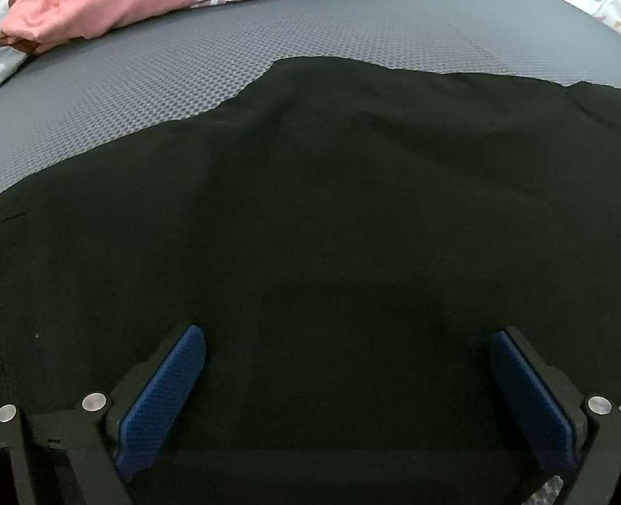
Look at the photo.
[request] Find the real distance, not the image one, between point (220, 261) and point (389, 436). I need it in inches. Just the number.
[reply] 3.0
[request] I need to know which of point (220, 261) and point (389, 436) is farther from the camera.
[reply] point (220, 261)
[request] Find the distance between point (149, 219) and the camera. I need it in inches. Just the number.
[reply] 4.9
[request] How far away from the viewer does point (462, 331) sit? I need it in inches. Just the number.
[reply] 4.2
